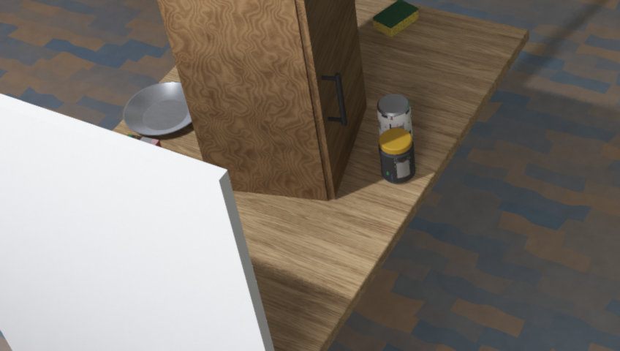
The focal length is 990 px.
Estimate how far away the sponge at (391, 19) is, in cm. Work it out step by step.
Actual span ≈ 10.1 cm
Edge pixels: (378, 29), (413, 6)
Apparent span = sqrt((413 - 378)^2 + (29 - 6)^2) = 42 px
Distance = focal length * actual span / apparent span = 990 * 10.1 / 42 = 238.1 cm
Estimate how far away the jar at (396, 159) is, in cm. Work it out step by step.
Actual span ≈ 10.8 cm
Edge pixels: (394, 128), (399, 182)
Apparent span = sqrt((399 - 394)^2 + (182 - 128)^2) = 54 px
Distance = focal length * actual span / apparent span = 990 * 10.8 / 54 = 198.0 cm
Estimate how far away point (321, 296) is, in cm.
179.5
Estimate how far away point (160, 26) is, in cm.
392.1
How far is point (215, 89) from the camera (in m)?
1.821
